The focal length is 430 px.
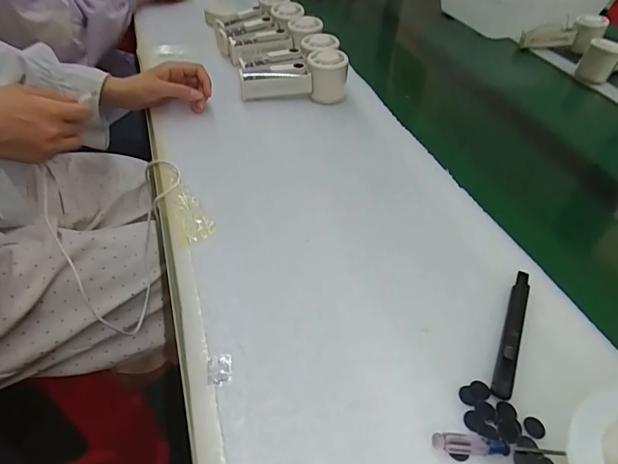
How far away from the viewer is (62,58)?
22.12 inches

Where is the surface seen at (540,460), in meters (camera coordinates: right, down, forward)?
(0.158, 0.155, 0.290)

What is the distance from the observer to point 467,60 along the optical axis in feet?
3.202

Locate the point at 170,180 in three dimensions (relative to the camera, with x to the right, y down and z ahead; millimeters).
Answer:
(-152, -56, 470)

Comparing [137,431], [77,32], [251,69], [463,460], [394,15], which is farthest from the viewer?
[394,15]

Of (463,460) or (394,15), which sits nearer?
(463,460)

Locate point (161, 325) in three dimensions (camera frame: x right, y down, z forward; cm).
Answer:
(-21.2, 13.4, 61.0)

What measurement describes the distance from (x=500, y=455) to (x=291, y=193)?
0.469 meters

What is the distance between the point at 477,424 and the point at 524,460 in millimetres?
35

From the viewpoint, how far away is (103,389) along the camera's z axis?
0.759 metres

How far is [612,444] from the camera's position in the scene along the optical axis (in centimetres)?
26.8

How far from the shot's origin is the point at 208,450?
0.913 feet

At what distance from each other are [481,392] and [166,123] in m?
0.515

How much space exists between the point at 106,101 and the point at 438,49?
0.856m

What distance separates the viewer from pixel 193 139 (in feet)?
1.979

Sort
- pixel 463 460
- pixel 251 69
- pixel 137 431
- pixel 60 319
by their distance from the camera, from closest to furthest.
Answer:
pixel 463 460 < pixel 60 319 < pixel 251 69 < pixel 137 431

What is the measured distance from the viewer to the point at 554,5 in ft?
3.242

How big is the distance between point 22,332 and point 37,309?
31 millimetres

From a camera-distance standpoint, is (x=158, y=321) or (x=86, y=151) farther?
(x=86, y=151)

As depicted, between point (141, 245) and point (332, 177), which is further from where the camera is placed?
point (332, 177)

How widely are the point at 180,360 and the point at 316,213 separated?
388mm

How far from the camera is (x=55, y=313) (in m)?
0.515

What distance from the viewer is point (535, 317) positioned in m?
0.371
